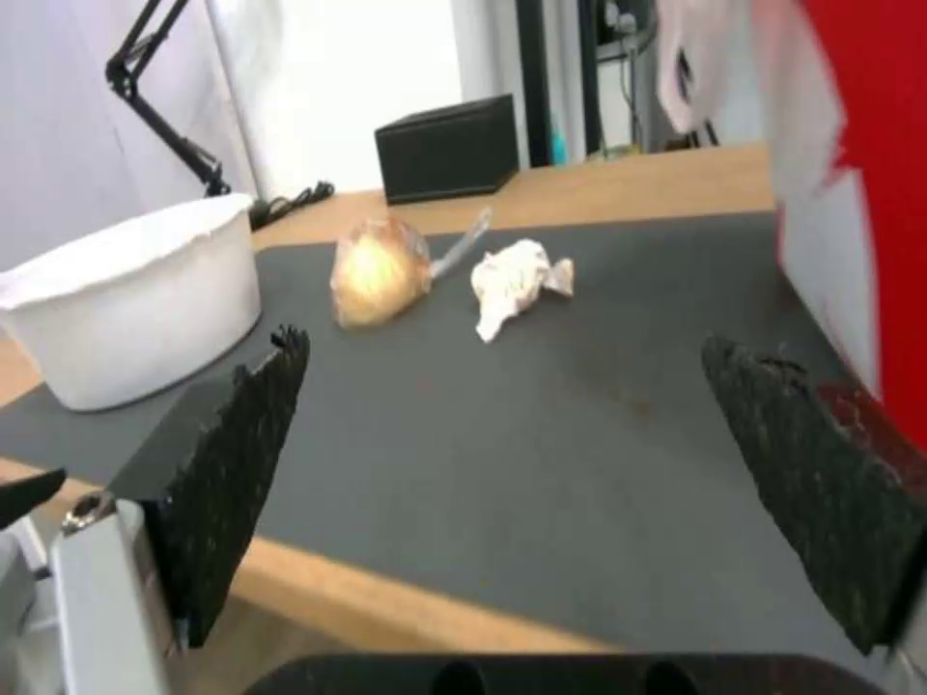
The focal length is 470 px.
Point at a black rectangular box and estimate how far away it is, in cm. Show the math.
Position in the image: (455, 151)
Edge pixels: (381, 167), (515, 140)
Apparent size = sqrt((515 - 381)^2 + (167 - 140)^2) = 137 px
Real size: about 22.2 cm
Distance from the camera = focal length * real size / apparent size = 470 * 22.2 / 137 = 76.2 cm
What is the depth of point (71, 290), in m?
0.35
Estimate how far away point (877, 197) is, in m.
0.16
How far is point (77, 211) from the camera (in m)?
1.09
